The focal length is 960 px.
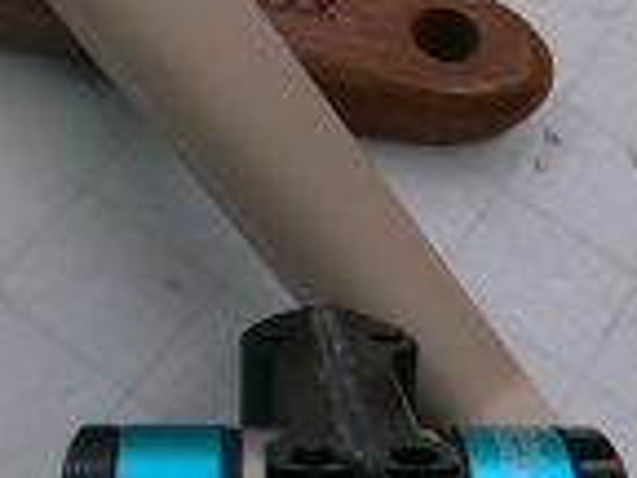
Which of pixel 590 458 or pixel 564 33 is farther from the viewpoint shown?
pixel 564 33

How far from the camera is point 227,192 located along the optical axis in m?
0.099

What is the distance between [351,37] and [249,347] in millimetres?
60

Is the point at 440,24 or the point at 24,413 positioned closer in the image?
the point at 24,413

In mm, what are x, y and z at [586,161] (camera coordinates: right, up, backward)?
(40, 11, -153)

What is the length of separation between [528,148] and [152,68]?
7.3 centimetres

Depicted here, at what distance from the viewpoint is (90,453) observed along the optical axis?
0.257ft

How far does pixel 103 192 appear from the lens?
0.134 metres

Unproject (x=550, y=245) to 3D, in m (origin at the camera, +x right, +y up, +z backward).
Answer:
(0.033, -0.001, -0.144)

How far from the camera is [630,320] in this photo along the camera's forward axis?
0.141 metres

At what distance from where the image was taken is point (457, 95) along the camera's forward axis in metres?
0.139

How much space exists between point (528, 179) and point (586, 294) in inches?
0.78

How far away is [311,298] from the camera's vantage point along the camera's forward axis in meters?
0.100

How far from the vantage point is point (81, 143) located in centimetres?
13.8

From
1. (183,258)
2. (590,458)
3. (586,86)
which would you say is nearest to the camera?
(590,458)

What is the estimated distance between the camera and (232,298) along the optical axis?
13.0cm

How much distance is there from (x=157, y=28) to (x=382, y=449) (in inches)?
1.91

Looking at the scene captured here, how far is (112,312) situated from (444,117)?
0.054 m

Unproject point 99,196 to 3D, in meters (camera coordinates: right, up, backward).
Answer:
(-0.031, 0.006, -0.134)

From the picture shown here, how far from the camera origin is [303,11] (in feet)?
0.455

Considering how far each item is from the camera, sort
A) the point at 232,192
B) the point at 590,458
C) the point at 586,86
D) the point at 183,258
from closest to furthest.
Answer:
the point at 590,458, the point at 232,192, the point at 183,258, the point at 586,86

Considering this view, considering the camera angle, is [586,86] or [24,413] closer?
[24,413]
